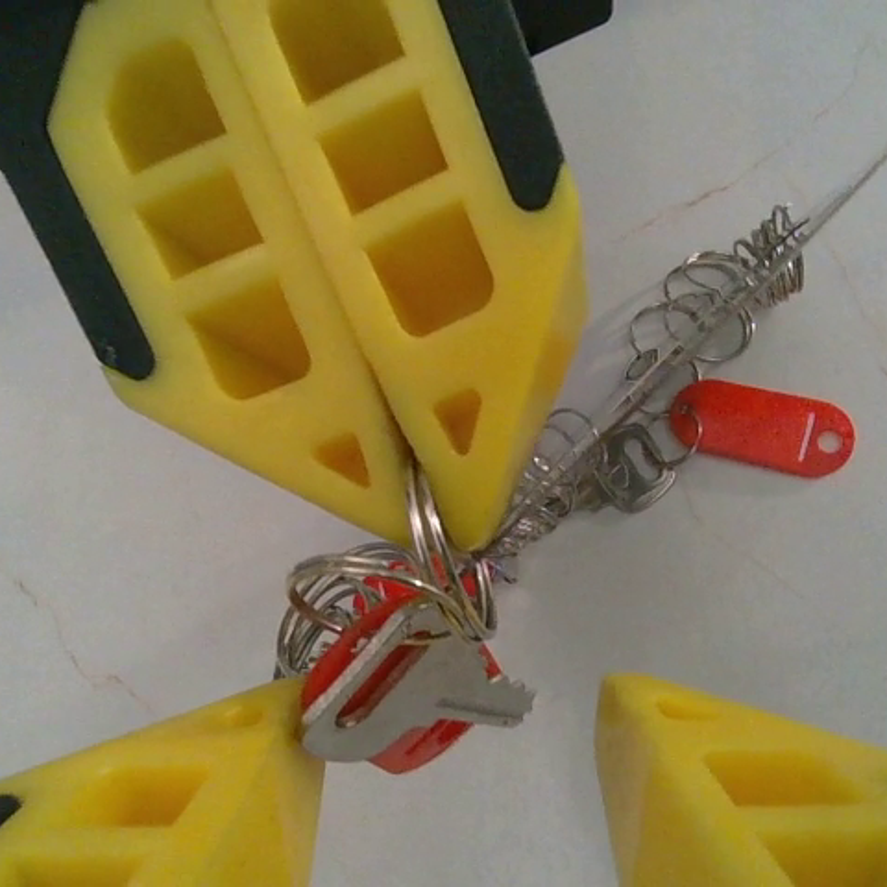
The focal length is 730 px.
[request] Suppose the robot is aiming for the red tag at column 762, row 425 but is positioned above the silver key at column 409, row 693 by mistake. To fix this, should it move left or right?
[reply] Right
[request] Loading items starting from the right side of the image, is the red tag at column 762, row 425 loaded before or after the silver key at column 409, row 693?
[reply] Before
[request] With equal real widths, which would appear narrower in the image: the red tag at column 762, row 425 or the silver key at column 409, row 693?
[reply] The red tag
